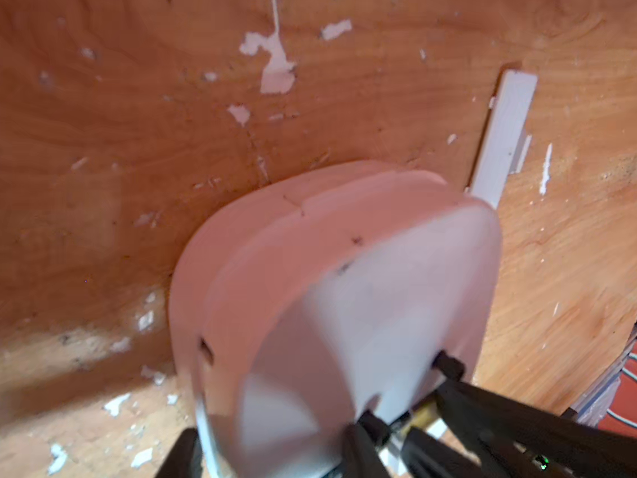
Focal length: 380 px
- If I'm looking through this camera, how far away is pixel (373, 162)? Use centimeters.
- 12 cm.
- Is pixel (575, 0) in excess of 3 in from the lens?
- Yes.
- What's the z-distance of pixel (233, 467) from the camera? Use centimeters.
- 8 cm.
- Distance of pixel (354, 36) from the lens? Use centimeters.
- 10 cm.
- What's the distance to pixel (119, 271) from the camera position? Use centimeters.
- 8 cm.
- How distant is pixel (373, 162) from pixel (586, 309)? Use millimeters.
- 338 mm.
